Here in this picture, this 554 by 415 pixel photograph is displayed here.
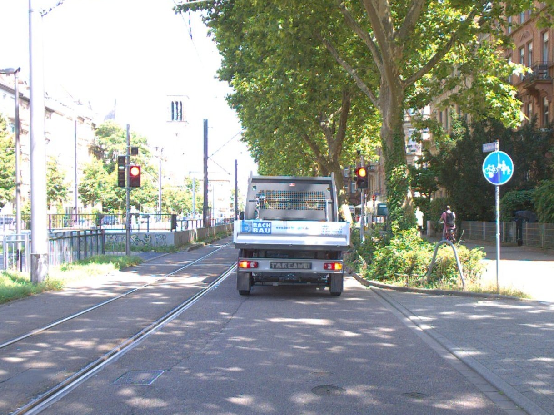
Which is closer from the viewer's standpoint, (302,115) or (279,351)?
(279,351)

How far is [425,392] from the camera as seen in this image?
20.9 feet

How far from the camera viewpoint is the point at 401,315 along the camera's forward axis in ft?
37.9

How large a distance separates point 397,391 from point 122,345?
12.0 feet

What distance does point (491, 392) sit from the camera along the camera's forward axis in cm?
653

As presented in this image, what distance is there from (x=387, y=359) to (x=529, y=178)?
31.1m

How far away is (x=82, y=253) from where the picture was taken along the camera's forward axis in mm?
21397

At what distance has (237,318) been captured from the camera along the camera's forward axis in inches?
439

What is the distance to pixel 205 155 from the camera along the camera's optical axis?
4530 centimetres

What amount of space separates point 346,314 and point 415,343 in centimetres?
262

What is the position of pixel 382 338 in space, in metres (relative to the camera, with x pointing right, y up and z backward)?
(1.37, -1.62, -9.45)

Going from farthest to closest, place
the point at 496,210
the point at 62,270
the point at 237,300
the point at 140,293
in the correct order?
the point at 496,210 → the point at 62,270 → the point at 140,293 → the point at 237,300

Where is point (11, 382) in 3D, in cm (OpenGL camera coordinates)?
(-242, -152, -674)

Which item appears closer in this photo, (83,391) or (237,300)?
(83,391)

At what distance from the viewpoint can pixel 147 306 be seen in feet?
40.6

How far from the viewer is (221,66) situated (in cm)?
4006

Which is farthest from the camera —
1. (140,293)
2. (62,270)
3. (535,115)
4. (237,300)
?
(535,115)

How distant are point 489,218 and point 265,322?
92.5 feet

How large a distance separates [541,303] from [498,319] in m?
2.17

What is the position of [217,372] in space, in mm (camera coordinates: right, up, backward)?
(-586, -1534, -7155)

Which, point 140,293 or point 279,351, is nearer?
point 279,351

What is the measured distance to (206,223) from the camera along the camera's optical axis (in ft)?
144

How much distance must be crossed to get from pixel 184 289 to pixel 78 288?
7.24ft
